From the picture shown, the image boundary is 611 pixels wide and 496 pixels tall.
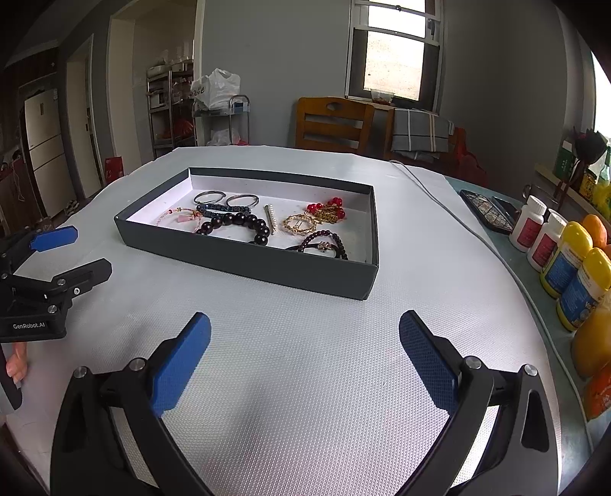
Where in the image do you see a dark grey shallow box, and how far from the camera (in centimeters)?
(244, 255), 19.6 centimeters

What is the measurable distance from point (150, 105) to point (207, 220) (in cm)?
260.3

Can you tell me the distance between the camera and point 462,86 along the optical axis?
812mm

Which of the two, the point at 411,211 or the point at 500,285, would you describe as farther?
the point at 411,211

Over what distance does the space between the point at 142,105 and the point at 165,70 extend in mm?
456

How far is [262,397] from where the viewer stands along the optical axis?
12.9cm

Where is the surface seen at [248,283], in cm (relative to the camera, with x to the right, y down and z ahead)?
(-5.0, 3.1, 21.0)

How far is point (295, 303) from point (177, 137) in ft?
8.572

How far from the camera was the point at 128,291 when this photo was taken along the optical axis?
0.186 m

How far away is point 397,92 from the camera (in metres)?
1.058

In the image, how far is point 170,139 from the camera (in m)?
2.039

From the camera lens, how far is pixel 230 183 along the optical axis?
34.8cm

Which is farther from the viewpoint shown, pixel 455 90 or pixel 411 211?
pixel 455 90

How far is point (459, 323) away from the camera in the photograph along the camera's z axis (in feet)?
0.579

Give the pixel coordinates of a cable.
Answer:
(443,206)

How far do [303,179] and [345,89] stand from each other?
111.2 centimetres

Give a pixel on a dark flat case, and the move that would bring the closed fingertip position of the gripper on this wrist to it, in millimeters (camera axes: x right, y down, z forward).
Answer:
[483, 210], offset (359, -116, 233)

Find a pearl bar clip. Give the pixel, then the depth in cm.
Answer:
(271, 218), 28.8 cm

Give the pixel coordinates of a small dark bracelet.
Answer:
[323,244]

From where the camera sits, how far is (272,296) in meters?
0.199

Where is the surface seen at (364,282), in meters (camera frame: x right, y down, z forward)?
(0.050, 0.026, 0.185)

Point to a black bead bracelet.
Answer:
(239, 220)
